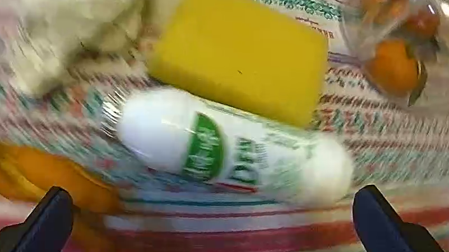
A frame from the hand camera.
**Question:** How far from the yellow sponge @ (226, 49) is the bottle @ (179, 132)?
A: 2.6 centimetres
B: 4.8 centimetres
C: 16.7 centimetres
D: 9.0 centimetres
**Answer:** B

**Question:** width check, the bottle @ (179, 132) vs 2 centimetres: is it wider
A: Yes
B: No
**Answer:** A

